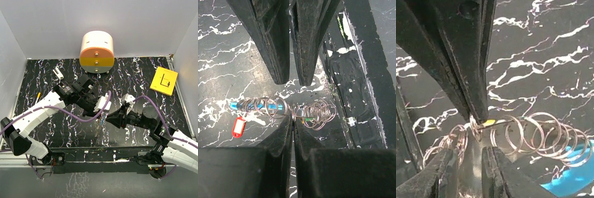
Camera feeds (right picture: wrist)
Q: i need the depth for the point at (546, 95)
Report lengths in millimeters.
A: 438
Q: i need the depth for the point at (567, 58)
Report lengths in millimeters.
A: 467
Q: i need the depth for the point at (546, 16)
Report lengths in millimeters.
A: 527
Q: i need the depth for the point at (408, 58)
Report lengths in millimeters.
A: 542
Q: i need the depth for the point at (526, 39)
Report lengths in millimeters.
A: 507
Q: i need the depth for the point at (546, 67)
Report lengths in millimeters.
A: 465
